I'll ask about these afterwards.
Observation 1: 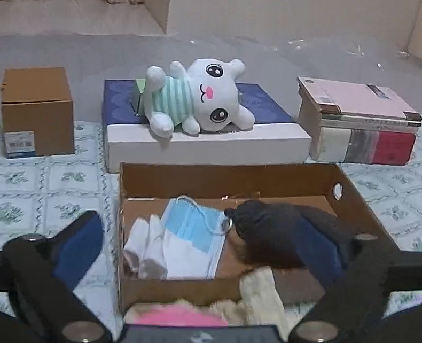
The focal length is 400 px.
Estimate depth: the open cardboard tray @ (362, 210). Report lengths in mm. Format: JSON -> {"estimate_mm": 540}
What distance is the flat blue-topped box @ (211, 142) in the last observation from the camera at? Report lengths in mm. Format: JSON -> {"estimate_mm": 650}
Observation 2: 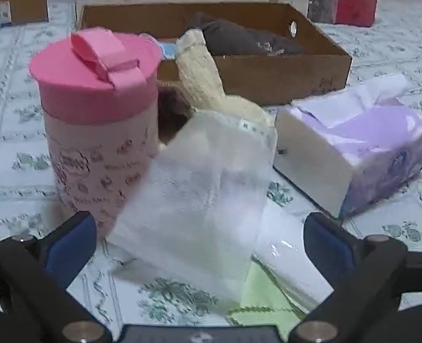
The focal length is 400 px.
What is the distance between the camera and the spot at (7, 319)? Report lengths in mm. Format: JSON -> {"estimate_mm": 62}
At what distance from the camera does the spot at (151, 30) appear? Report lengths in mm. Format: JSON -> {"estimate_mm": 588}
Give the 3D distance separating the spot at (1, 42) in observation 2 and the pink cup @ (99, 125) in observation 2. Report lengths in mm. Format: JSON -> {"estimate_mm": 460}
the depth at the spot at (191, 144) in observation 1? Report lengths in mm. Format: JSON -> {"estimate_mm": 641}
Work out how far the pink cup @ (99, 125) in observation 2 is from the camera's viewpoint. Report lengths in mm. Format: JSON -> {"estimate_mm": 240}
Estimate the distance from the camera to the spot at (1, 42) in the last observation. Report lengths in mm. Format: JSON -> {"estimate_mm": 565}
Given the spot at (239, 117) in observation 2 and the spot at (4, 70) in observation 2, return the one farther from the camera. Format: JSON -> {"estimate": "spot at (4, 70) in observation 2"}
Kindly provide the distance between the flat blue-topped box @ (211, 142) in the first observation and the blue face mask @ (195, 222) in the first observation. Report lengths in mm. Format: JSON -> {"estimate_mm": 157}
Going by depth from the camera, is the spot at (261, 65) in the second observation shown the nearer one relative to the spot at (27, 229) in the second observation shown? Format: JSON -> {"estimate": false}
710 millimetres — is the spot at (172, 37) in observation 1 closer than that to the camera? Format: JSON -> {"estimate": false}
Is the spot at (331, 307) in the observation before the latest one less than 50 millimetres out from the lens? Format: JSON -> {"estimate": false}
